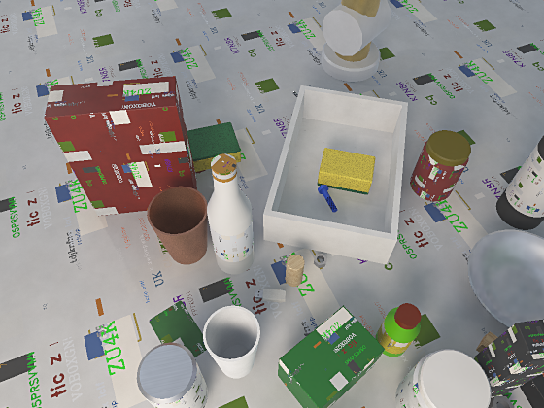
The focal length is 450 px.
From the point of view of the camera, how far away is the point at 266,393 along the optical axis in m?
0.607

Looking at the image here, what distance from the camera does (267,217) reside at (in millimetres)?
684

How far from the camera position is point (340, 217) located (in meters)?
0.766

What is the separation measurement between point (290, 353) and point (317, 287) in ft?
0.499

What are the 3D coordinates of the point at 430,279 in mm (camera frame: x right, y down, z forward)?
(248, 117, 703)

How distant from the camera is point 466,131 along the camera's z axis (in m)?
0.887

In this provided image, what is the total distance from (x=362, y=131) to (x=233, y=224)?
1.325 feet

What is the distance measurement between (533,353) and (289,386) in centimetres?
29.3

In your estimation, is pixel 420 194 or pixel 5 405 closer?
pixel 5 405

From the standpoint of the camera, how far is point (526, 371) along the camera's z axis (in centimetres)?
48.7

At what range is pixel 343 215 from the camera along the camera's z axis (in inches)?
30.23

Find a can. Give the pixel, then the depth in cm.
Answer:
(173, 382), 49.8 cm

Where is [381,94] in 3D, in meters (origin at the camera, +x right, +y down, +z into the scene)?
(0.230, -0.230, 0.947)

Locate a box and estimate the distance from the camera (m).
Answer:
(524, 354), 0.461 m

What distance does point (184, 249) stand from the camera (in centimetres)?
66.2

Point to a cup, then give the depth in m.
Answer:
(178, 219), 0.715 m

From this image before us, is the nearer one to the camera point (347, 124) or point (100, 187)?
point (100, 187)

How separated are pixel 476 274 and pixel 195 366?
0.445 meters

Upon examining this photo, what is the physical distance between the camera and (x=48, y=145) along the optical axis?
2.816ft

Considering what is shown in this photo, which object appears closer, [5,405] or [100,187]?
[5,405]

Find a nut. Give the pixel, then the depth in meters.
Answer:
(506, 405), 0.592 meters
